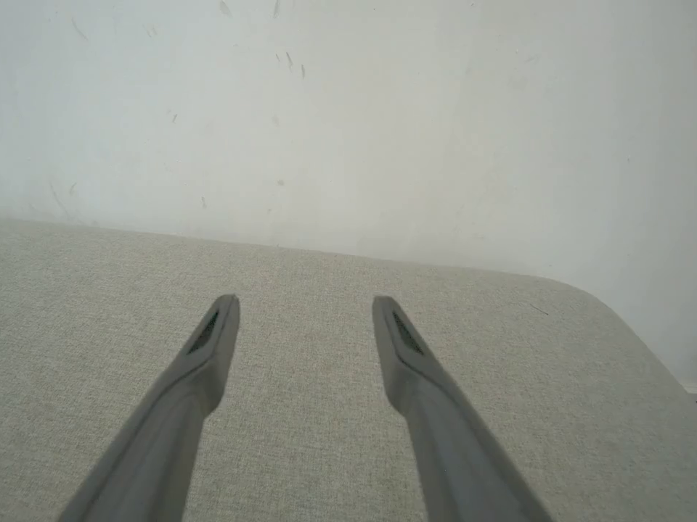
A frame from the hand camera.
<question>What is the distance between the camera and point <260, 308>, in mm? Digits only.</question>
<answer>330</answer>
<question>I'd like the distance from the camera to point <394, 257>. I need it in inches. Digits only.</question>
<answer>23.6</answer>
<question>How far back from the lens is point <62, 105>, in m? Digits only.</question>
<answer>0.469</answer>
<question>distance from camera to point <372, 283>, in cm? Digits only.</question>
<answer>40.4</answer>
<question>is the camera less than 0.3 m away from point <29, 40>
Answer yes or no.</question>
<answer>no</answer>
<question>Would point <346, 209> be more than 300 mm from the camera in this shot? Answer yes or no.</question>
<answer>yes</answer>
